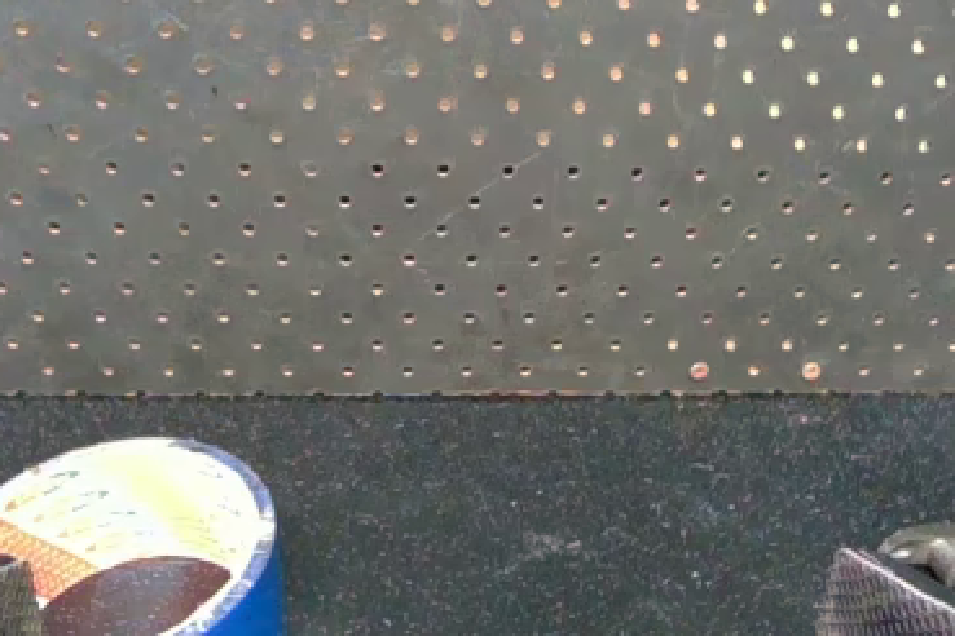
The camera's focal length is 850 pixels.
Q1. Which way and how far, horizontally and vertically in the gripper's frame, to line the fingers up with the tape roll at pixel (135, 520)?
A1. left: 102 millimeters; down: 123 millimeters

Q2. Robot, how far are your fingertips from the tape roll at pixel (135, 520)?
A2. 212 millimeters

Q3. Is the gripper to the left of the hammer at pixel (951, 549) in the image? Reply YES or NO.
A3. YES

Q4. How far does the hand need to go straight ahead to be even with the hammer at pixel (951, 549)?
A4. 142 millimeters

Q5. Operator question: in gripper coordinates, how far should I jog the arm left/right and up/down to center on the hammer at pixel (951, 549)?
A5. right: 172 millimeters; down: 133 millimeters

